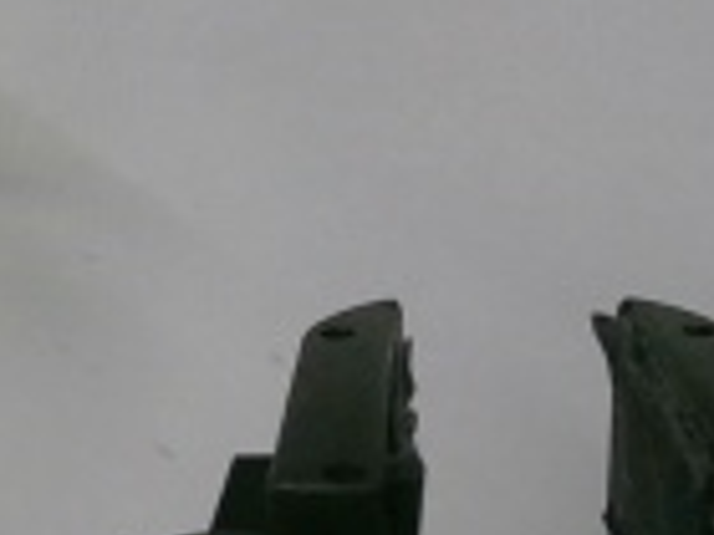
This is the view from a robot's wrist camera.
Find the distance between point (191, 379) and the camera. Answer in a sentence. In this image, the depth of point (191, 379) is roughly 8.6 in.
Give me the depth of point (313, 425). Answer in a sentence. Point (313, 425) appears at a camera distance of 3.3 in.
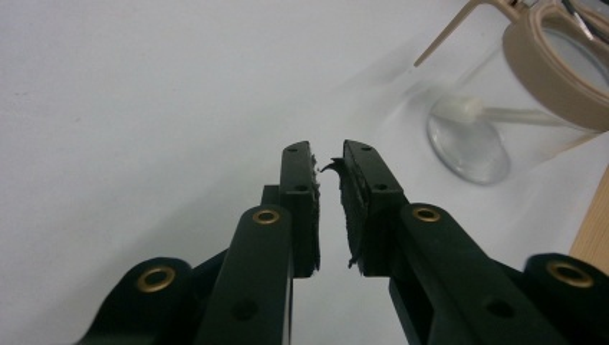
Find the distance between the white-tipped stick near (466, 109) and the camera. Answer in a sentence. In this image, the depth of the white-tipped stick near (466, 109) is roughly 8.5 in.
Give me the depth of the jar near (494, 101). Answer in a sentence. The jar near (494, 101) appears at a camera distance of 7.6 in.
